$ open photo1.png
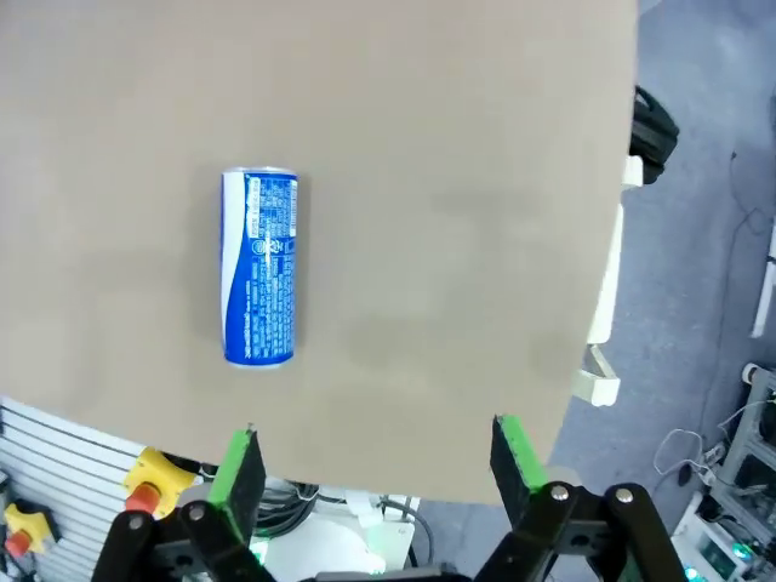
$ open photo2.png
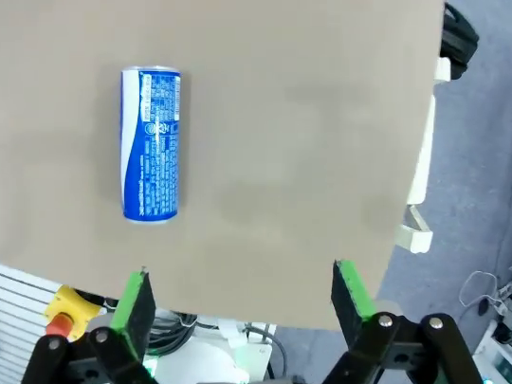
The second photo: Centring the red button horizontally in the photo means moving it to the right.
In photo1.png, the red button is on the left.
